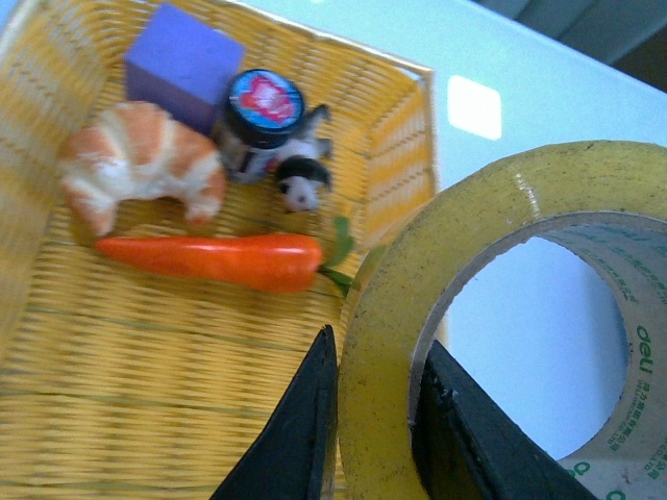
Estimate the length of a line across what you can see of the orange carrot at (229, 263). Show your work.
Physical span ≈ 12.6 cm
Edges: (121, 263), (320, 263)
Span in pixels = 320 - 121 = 199 px
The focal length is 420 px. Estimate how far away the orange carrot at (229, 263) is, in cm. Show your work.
Distance = focal length * physical span / span in pixels = 420 * 12.6 / 199 = 26.6 cm
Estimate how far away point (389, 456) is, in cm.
8.4
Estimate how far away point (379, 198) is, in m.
0.343
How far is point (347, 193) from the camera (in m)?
0.349
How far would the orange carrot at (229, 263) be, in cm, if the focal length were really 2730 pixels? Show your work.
Distance = focal length * physical span / span in pixels = 2730 * 12.6 / 199 = 172.9 cm
